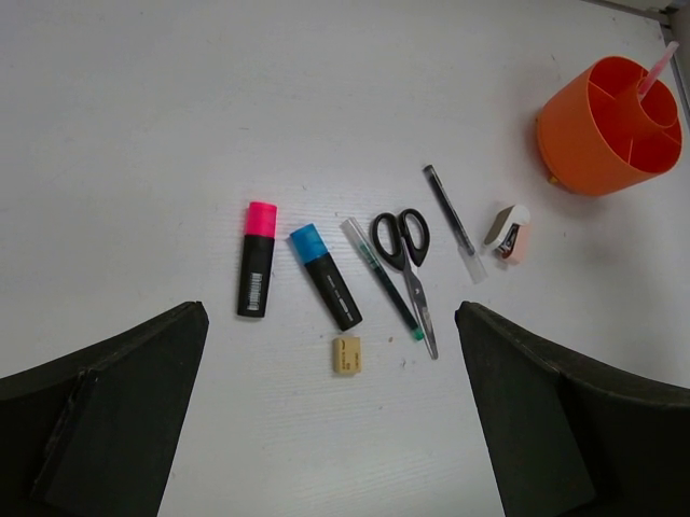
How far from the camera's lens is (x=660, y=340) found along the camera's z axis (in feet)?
1.770

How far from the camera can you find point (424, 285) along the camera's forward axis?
1.442 feet

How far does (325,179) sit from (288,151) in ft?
0.150

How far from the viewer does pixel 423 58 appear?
0.510 meters

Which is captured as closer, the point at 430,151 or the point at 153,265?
the point at 153,265

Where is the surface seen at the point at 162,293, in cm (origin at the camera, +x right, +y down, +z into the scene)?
(-15.6, 2.4, 35.3)

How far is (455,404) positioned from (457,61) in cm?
41.1

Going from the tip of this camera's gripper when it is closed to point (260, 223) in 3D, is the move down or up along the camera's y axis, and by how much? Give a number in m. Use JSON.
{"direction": "up", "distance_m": 0.053}

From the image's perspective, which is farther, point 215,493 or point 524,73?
point 524,73

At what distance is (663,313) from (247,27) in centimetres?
62.1

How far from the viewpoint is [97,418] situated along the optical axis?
86 mm

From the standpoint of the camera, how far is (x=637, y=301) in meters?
0.542

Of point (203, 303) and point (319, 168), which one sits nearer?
point (203, 303)

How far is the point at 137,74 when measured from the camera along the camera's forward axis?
0.387 meters

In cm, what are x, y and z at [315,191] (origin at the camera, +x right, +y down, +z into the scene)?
(-3.3, -7.3, 42.1)

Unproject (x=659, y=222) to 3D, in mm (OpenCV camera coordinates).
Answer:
(441, -60, 591)

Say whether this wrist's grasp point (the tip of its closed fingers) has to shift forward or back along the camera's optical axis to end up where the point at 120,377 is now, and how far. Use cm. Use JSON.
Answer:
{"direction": "back", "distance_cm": 5.5}

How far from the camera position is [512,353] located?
0.103 metres

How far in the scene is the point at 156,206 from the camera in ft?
1.203

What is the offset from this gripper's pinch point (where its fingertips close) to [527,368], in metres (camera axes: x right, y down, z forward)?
(0.046, 0.007, -0.055)

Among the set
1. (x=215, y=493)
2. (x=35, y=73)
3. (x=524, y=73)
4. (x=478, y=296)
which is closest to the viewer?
(x=215, y=493)

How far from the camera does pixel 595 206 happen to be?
21.80 inches

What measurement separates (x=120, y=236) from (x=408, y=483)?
0.336 meters

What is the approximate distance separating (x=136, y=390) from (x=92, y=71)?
0.384 meters

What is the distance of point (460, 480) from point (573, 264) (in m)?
0.292

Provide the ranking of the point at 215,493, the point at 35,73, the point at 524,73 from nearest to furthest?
1. the point at 215,493
2. the point at 35,73
3. the point at 524,73

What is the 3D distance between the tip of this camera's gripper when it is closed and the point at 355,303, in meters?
0.253
